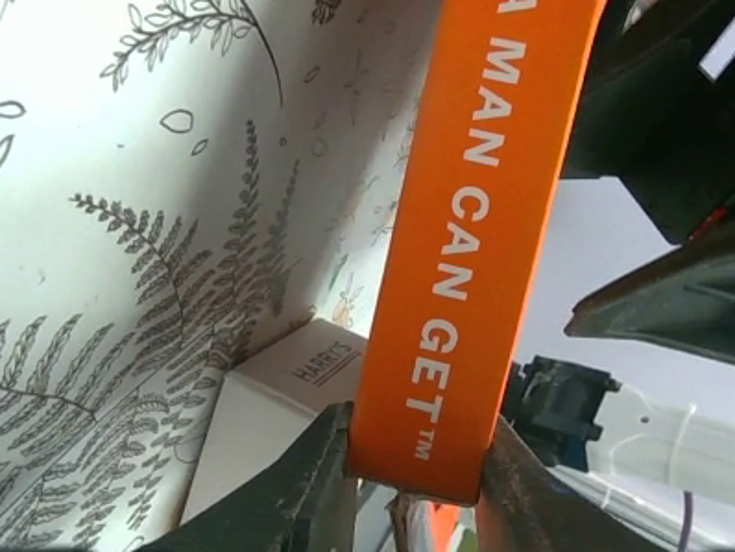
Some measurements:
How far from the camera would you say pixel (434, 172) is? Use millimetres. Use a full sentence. From where the picture was taken, pixel (434, 172) is about 115 millimetres away.
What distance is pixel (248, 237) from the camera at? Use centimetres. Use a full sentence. Pixel (248, 237) appears at a camera distance of 15.9 centimetres.
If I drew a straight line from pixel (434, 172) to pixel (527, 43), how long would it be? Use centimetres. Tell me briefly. Straight-line distance, pixel (434, 172) to pixel (527, 43): 2.4 centimetres.
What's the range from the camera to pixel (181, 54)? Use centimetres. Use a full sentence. From the viewpoint of this photo, pixel (181, 54) is 11.2 centimetres away.
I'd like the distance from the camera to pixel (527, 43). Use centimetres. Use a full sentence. Pixel (527, 43) appears at a camera distance of 11.2 centimetres.
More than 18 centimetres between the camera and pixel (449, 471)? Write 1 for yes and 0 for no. 0
